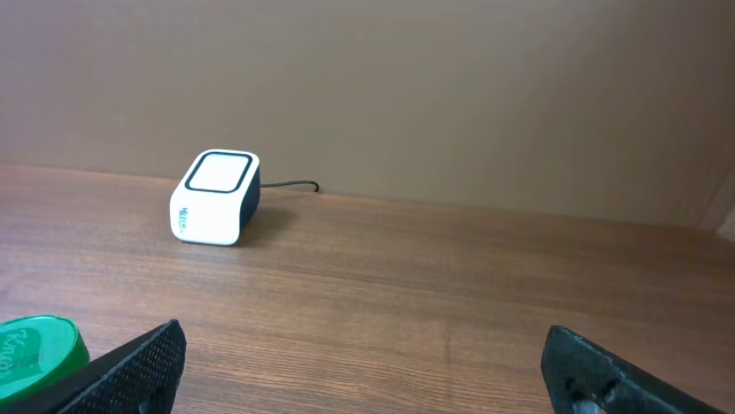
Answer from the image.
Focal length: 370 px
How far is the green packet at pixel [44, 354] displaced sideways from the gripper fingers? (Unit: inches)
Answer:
Left: 7.0 inches
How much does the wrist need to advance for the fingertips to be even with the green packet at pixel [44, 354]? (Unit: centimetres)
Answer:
8.0 centimetres
